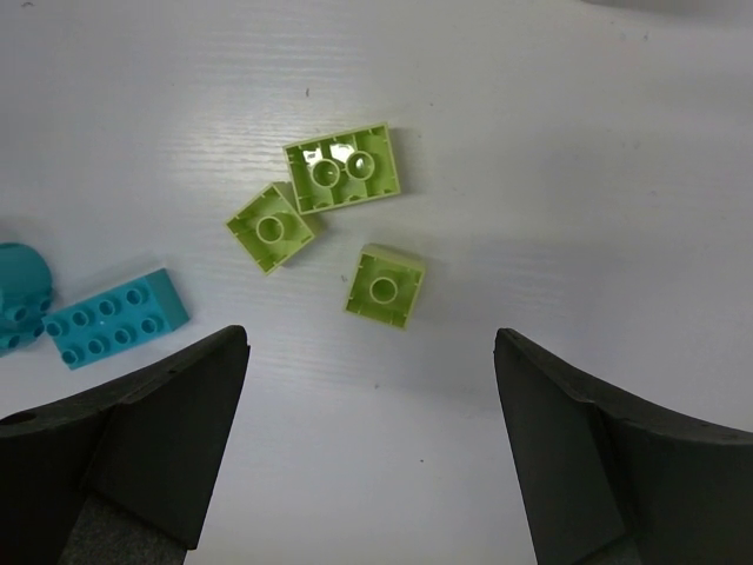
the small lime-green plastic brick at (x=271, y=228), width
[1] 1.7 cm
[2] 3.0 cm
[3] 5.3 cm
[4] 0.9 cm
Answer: [2]
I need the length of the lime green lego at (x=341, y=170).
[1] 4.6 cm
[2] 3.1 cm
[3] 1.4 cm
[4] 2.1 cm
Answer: [1]
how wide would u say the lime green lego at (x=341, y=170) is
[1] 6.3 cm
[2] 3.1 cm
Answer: [2]
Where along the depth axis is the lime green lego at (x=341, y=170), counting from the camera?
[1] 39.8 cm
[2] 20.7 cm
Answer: [2]
